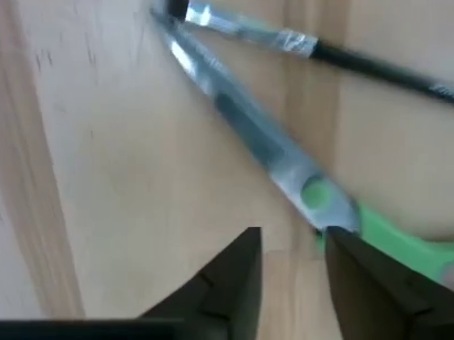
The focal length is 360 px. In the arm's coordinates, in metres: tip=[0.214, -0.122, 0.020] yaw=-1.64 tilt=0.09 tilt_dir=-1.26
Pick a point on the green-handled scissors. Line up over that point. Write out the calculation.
Green-handled scissors: at (317, 196)
Going straight down, the gripper lands at: (288, 206)
Offset right in the picture ~ 0.011 m
Offset up in the picture ~ 0.006 m
Picture right, in the arm's axes = (cos(yaw), sin(yaw)) = (cos(-1.64), sin(-1.64)) = (-0.069, -0.998)
Picture up, in the arm's axes = (-sin(yaw), cos(yaw)) = (0.998, -0.069)
Move = offset right * picture right + offset up * picture up = 0.011 * (-0.069, -0.998) + 0.006 * (0.998, -0.069) = (0.005, -0.011) m
Goal = tip + move = (0.214, -0.122) + (0.005, -0.011) = (0.219, -0.133) m
Distance to move = sqrt(0.005**2 + (-0.011)**2) = 0.012 m
Lined up before the move (within 0.02 m)? 0.012 < 0.02, so yes
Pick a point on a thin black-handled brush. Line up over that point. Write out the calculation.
Thin black-handled brush: at (196, 11)
Going straight down, the gripper lands at: (288, 206)
Offset right in the picture ~ -0.031 m
Offset up in the picture ~ 0.068 m
Picture right, in the arm's axes = (cos(yaw), sin(yaw)) = (cos(-1.64), sin(-1.64)) = (-0.069, -0.998)
Picture up, in the arm's axes = (-sin(yaw), cos(yaw)) = (0.998, -0.069)
Move = offset right * picture right + offset up * picture up = -0.031 * (-0.069, -0.998) + 0.068 * (0.998, -0.069) = (0.070, 0.026) m
Goal = tip + move = (0.214, -0.122) + (0.070, 0.026) = (0.284, -0.096) m
Distance to move = sqrt(0.070**2 + 0.026**2) = 0.075 m
Lined up before the move (within 0.02 m)? 0.075 >= 0.02, so no
